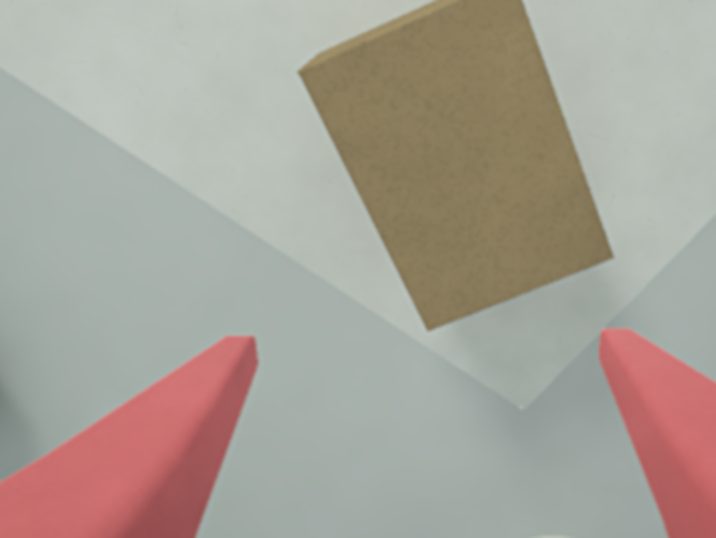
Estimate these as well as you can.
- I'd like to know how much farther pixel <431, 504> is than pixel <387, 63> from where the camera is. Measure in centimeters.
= 19.5
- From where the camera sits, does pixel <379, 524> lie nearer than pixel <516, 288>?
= No.
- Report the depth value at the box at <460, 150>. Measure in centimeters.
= 27.6
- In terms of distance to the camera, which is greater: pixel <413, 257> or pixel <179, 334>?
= pixel <179, 334>
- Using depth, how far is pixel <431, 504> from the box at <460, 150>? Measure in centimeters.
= 28.3
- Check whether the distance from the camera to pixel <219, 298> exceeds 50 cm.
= No.
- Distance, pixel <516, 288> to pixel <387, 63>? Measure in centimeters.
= 12.2
